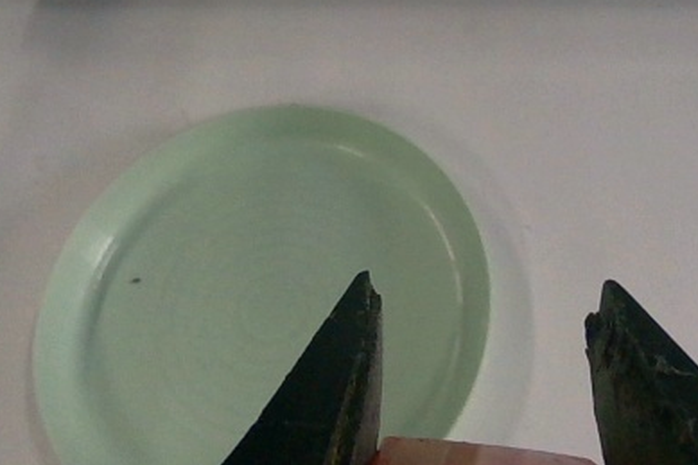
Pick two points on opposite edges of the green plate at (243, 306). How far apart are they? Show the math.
True span ≈ 18.8 cm
Edge pixels: (34, 380), (476, 225)
Apparent span = sqrt((476 - 34)^2 + (380 - 225)^2) = 468 px
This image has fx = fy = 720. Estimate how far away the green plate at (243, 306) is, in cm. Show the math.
Distance = focal length * true span / apparent span = 720 * 18.8 / 468 = 28.9 cm
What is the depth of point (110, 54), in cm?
38.4
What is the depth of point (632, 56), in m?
0.365
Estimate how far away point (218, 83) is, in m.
0.369
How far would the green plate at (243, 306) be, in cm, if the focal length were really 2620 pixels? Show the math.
Distance = focal length * true span / apparent span = 2620 * 18.8 / 468 = 105.2 cm
